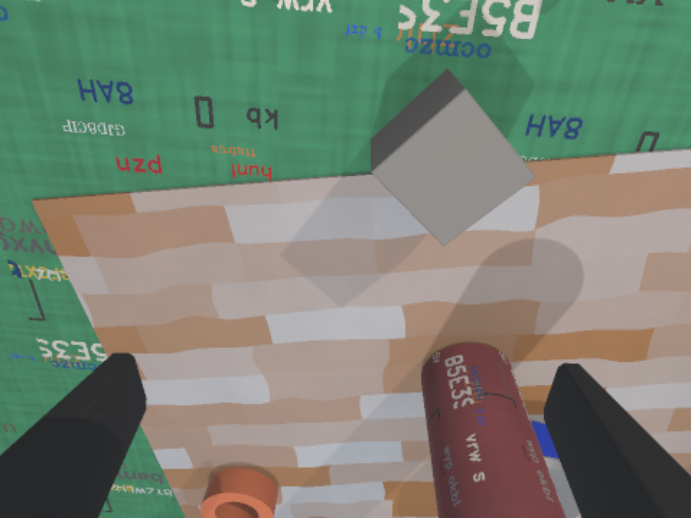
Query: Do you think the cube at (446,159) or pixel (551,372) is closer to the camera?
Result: The cube at (446,159)
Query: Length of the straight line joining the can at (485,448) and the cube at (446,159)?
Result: ~0.127 m
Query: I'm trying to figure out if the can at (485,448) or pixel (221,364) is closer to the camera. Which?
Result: The can at (485,448)
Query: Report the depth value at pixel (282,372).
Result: ~0.286 m
